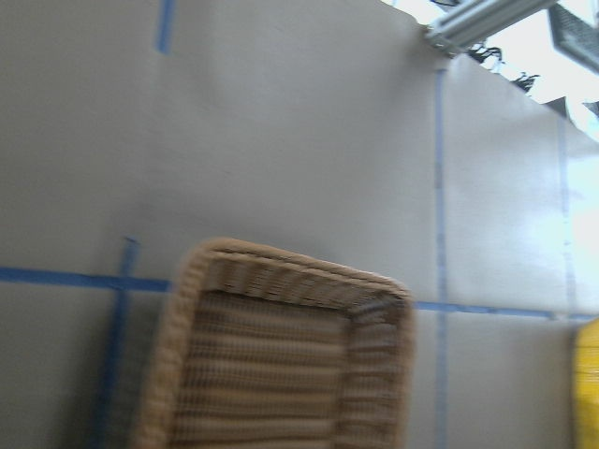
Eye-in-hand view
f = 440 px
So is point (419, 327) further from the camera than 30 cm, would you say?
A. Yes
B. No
A.
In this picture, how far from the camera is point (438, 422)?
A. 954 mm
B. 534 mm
B.
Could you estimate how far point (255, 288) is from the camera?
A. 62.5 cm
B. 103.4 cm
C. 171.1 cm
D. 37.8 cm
D.
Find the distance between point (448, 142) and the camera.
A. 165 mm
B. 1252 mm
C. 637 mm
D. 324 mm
C.
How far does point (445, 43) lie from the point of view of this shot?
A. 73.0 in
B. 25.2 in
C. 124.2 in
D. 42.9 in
B.
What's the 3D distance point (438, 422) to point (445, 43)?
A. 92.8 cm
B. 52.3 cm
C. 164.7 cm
B.
